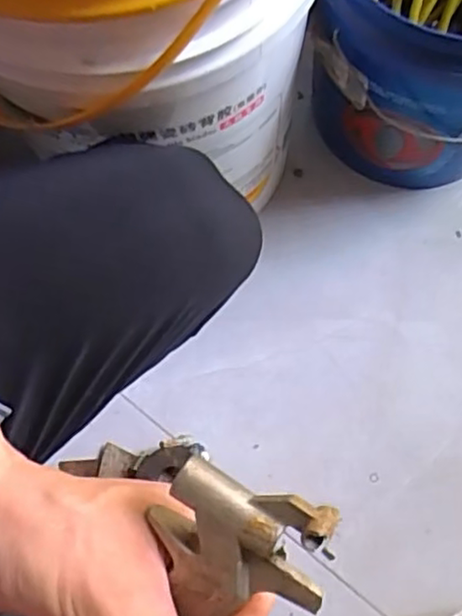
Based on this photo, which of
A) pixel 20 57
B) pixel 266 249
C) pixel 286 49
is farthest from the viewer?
pixel 266 249

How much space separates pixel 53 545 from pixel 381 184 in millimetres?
617

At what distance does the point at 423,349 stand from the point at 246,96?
342 millimetres

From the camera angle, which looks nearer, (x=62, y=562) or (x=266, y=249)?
(x=62, y=562)

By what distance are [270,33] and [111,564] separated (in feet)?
1.157

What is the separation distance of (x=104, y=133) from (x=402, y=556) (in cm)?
48.8

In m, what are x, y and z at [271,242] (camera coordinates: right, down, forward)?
(0.047, -0.072, 0.750)

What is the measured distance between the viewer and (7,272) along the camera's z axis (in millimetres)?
397

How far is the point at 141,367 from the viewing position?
1.529ft

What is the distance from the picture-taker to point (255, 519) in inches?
9.43

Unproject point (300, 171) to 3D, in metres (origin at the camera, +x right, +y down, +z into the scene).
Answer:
(0.083, -0.160, 0.791)

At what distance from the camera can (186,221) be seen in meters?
0.446

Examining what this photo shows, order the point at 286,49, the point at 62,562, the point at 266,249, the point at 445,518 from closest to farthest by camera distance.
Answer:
the point at 62,562 → the point at 286,49 → the point at 445,518 → the point at 266,249

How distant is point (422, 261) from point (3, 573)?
584 millimetres

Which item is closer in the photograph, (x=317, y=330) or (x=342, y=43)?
(x=342, y=43)

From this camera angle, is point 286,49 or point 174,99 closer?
point 174,99

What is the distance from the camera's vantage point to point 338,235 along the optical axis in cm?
74.7

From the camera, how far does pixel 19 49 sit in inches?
16.38

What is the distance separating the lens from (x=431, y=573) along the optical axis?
650 mm

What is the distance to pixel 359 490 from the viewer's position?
0.672m

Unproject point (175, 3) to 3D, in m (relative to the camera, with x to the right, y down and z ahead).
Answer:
(-0.030, -0.171, 0.384)

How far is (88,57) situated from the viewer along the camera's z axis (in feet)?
1.377

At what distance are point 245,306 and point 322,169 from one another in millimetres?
191
